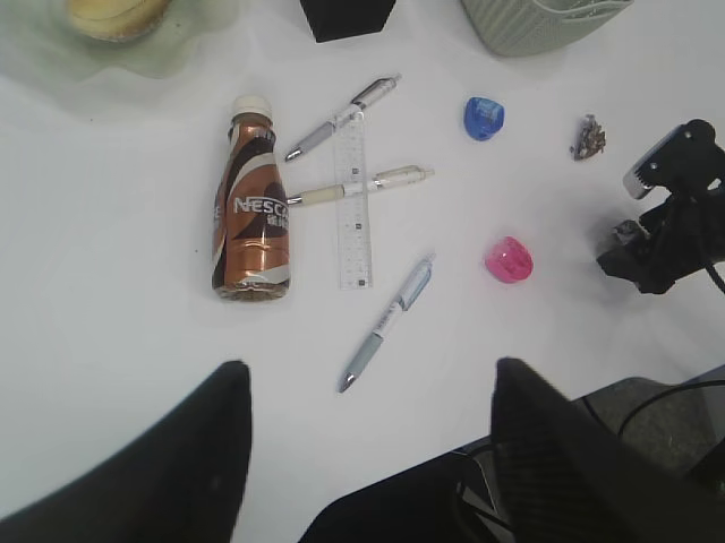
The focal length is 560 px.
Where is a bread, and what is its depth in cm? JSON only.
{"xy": [102, 19], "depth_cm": 41.7}
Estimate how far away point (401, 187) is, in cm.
51.3
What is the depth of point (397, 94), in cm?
53.8
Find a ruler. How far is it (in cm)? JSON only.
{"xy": [354, 221], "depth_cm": 48.7}
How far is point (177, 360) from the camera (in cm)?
42.0
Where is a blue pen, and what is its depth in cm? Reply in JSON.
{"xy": [419, 277], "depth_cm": 48.7}
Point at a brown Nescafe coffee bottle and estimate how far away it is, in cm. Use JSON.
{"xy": [250, 209], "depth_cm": 40.9}
